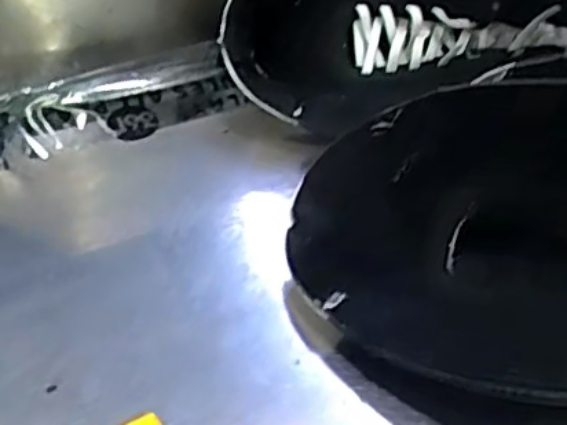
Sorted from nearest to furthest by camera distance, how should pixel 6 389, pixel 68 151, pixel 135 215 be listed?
1. pixel 6 389
2. pixel 135 215
3. pixel 68 151

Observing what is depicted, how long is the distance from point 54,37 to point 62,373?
24.4cm

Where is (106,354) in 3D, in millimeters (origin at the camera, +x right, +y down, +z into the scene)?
(-85, 68, 373)

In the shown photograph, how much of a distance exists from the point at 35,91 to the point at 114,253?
0.17 meters

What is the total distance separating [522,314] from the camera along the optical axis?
355 mm

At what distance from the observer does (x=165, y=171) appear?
19.40 inches

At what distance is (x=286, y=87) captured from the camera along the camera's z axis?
510 mm

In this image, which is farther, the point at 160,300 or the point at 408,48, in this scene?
the point at 408,48

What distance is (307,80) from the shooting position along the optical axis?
52.3 cm

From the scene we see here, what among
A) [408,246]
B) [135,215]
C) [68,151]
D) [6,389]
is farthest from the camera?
[68,151]

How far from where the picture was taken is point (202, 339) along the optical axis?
0.38 m

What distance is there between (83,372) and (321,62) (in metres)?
0.27

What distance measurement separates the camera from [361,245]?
1.300ft

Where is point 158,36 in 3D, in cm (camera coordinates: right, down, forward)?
(-9.2, -13.0, 57.1)

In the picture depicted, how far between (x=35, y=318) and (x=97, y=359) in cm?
4.4

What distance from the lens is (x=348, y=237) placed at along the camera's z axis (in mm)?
399

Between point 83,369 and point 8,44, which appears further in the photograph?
point 8,44

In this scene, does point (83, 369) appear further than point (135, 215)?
No

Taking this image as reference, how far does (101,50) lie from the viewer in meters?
0.56

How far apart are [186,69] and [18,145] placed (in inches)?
5.25

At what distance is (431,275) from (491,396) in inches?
3.38

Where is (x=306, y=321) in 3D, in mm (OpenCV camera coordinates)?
(11, 52, 372)

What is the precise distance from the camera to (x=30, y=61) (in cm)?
51.3
